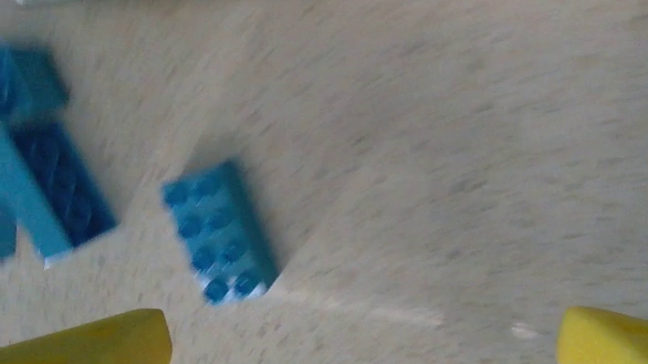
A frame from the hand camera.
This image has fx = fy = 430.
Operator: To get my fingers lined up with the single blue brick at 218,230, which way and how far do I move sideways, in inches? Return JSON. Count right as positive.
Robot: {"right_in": -2.5}
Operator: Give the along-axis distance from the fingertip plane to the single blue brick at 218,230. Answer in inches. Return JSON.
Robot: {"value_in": 3.7}
